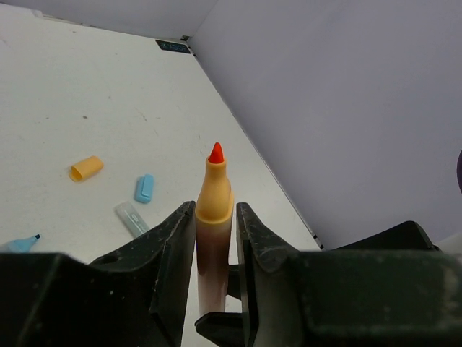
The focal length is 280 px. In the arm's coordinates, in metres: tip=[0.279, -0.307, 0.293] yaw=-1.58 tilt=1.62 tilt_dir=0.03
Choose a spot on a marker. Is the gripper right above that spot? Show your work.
Marker: at (214, 210)
Going straight down, the gripper lands at: (66, 323)
Error right in the image ≈ -0.021 m, ignoring height (the point only appears right of the landing spot because of the viewpoint)
Error up in the image ≈ -0.027 m, ignoring height (the point only appears above the landing spot because of the viewpoint)
Image right, in the arm's axes = (cos(yaw), sin(yaw)) = (cos(-1.58), sin(-1.58)) = (-0.009, -1.000)
Image up, in the arm's axes = (-sin(yaw), cos(yaw)) = (1.000, -0.009)
Move = error right * image right + error up * image up = -0.021 * (-0.009, -1.000) + (-0.027) * (1.000, -0.009) = (-0.027, 0.021) m
Target = tip + move = (0.279, -0.307) + (-0.027, 0.021) = (0.252, -0.286) m
Distance to move = sqrt((-0.027)^2 + 0.021^2) = 0.034 m
Lined up (within 0.02 m)? 0.034 >= 0.02, so no
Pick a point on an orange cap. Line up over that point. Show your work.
Orange cap: at (86, 168)
Going straight down, the gripper lands at: (66, 323)
Error right in the image ≈ -0.049 m, ignoring height (the point only appears right of the landing spot because of the viewpoint)
Error up in the image ≈ 0.187 m
Image right, in the arm's axes = (cos(yaw), sin(yaw)) = (cos(-1.58), sin(-1.58)) = (-0.009, -1.000)
Image up, in the arm's axes = (-sin(yaw), cos(yaw)) = (1.000, -0.009)
Move = error right * image right + error up * image up = -0.049 * (-0.009, -1.000) + 0.187 * (1.000, -0.009) = (0.187, 0.047) m
Target = tip + move = (0.279, -0.307) + (0.187, 0.047) = (0.466, -0.260) m
Distance to move = sqrt(0.187^2 + 0.047^2) = 0.193 m
Lined up before the move (within 0.02 m)? 0.193 >= 0.02, so no
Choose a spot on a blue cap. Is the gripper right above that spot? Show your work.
Blue cap: at (144, 189)
Going straight down, the gripper lands at: (66, 323)
Error right in the image ≈ 0.039 m
Error up in the image ≈ 0.194 m
Image right, in the arm's axes = (cos(yaw), sin(yaw)) = (cos(-1.58), sin(-1.58)) = (-0.009, -1.000)
Image up, in the arm's axes = (-sin(yaw), cos(yaw)) = (1.000, -0.009)
Move = error right * image right + error up * image up = 0.039 * (-0.009, -1.000) + 0.194 * (1.000, -0.009) = (0.194, -0.041) m
Target = tip + move = (0.279, -0.307) + (0.194, -0.041) = (0.473, -0.348) m
Distance to move = sqrt(0.194^2 + (-0.041)^2) = 0.198 m
Lined up (within 0.02 m)? 0.198 >= 0.02, so no
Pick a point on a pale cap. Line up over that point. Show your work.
Pale cap: at (131, 217)
Going straight down, the gripper lands at: (66, 323)
Error right in the image ≈ 0.033 m
Error up in the image ≈ 0.143 m
Image right, in the arm's axes = (cos(yaw), sin(yaw)) = (cos(-1.58), sin(-1.58)) = (-0.009, -1.000)
Image up, in the arm's axes = (-sin(yaw), cos(yaw)) = (1.000, -0.009)
Move = error right * image right + error up * image up = 0.033 * (-0.009, -1.000) + 0.143 * (1.000, -0.009) = (0.143, -0.034) m
Target = tip + move = (0.279, -0.307) + (0.143, -0.034) = (0.422, -0.341) m
Distance to move = sqrt(0.143^2 + (-0.034)^2) = 0.147 m
Lined up before the move (within 0.02 m)? 0.147 >= 0.02, so no
